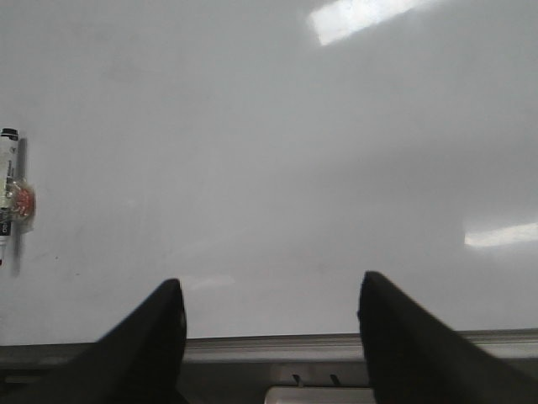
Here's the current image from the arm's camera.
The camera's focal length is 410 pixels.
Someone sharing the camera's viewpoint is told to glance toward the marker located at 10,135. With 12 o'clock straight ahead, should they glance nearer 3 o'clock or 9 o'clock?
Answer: 9 o'clock
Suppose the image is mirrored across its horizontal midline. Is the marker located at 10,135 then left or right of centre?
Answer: left
